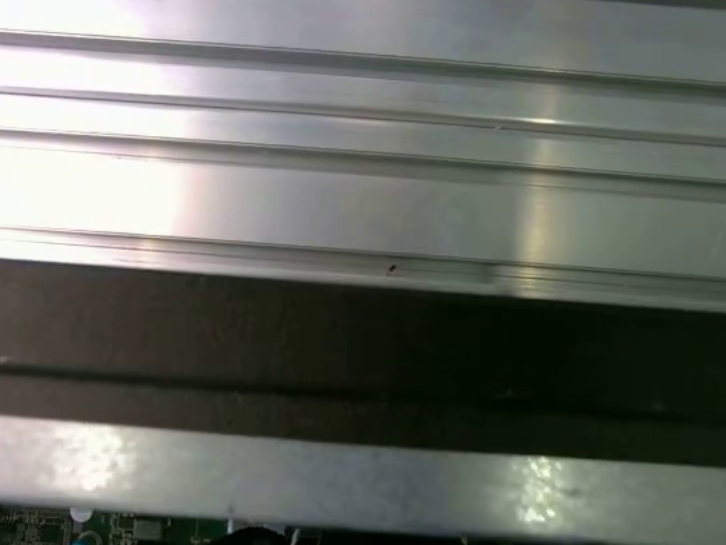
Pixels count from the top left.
Is the slatted metal table near 342,159 more distant from the camera than 6.8 inches? Reply YES or NO.
Answer:
YES
I'm wondering how far the point at 373,257 is from the slatted metal table near 342,159. In inches, please.
Answer:
The estimated distance from the point at 373,257 to the slatted metal table near 342,159 is 1.6 inches.
What's the spatial distance between the point at 296,87 and the point at 370,234 in inches?
Answer:
Taking depth into account, the point at 296,87 and the point at 370,234 are 2.6 inches apart.
Estimate how far from the lens the point at 334,16 is. In inches, please.
Answer:
Along the camera's viewing axis, the point at 334,16 is 8.4 inches out.
Find the depth of the point at 370,234. In inches, please.
Answer:
Seen from the camera, the point at 370,234 lies at a depth of 8.6 inches.
Give me the range from the camera to the point at 306,154. In inches, please.
Answer:
The point at 306,154 lies at roughly 8.5 inches from the camera.
